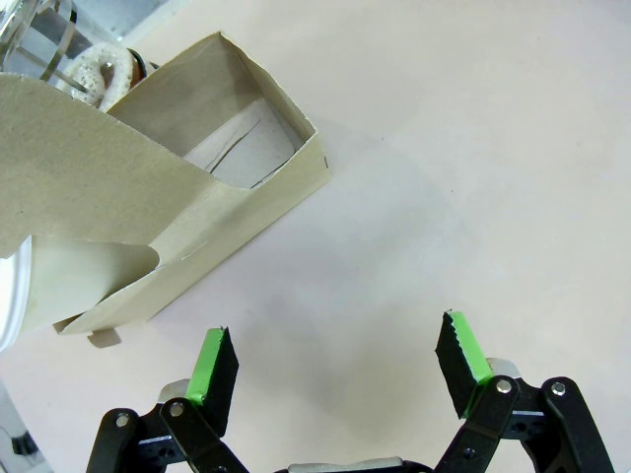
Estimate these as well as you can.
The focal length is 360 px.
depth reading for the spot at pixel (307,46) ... 25.0 centimeters
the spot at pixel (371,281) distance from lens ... 23.3 centimeters
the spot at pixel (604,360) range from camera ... 20.3 centimeters
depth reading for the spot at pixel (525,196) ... 22.1 centimeters
